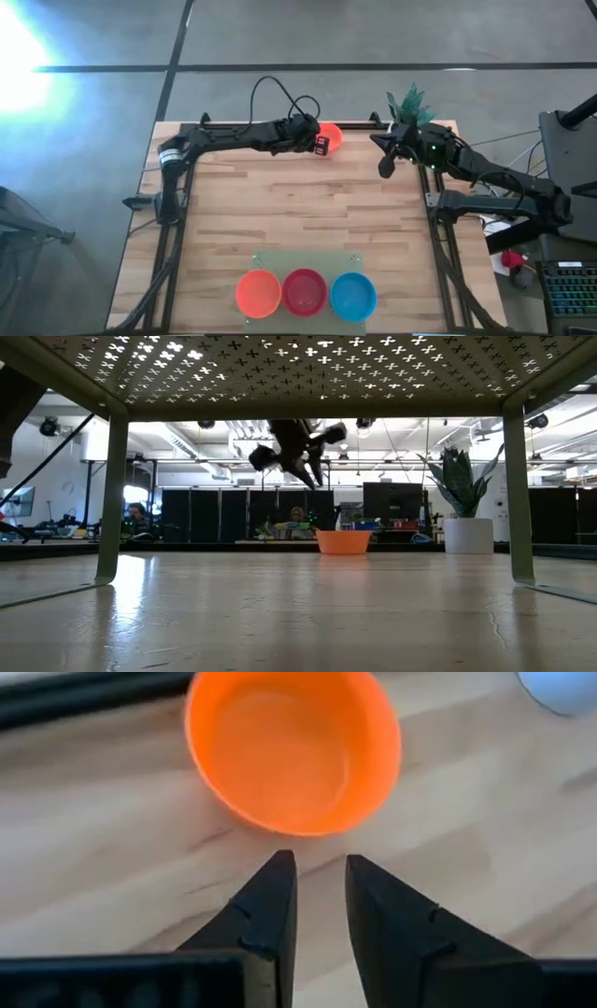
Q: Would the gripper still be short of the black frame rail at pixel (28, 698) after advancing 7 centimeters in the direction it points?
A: Yes.
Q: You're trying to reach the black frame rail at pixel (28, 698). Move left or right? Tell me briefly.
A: Left!
